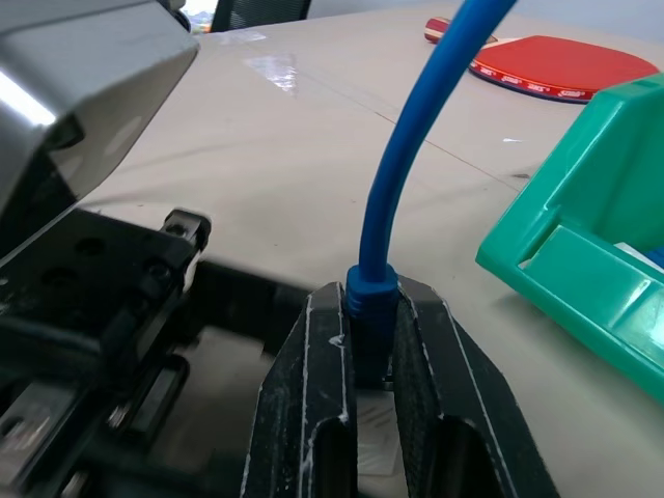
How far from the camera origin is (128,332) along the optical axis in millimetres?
85

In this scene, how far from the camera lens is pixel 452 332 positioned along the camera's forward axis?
71 mm

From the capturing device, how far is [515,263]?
0.127 meters

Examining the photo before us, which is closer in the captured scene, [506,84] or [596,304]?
[596,304]

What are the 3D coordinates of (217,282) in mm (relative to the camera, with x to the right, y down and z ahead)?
(-33, 10, 121)

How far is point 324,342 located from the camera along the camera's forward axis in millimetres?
70

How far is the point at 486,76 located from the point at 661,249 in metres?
0.267

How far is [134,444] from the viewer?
0.096 meters

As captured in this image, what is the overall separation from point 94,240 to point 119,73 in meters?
0.050

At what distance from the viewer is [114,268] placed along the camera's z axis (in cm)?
9.4

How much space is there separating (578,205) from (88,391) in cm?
14.6

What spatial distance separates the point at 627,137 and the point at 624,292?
0.172 feet

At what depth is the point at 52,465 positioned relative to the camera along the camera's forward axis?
76 millimetres

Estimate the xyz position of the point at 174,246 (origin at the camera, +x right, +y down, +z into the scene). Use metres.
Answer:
(-0.040, -0.001, 0.107)

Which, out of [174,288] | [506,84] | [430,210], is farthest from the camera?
[506,84]

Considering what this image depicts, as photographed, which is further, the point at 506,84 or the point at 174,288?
the point at 506,84

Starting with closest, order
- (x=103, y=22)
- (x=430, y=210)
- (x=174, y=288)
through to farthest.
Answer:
(x=103, y=22)
(x=174, y=288)
(x=430, y=210)

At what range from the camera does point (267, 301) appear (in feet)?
0.392

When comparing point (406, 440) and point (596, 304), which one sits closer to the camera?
point (406, 440)

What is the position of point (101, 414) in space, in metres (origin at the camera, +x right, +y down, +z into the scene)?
(-0.048, 0.035, 0.086)

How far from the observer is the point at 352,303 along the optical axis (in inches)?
3.20

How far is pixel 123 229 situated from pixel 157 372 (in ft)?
0.127

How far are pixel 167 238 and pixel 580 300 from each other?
0.381 ft
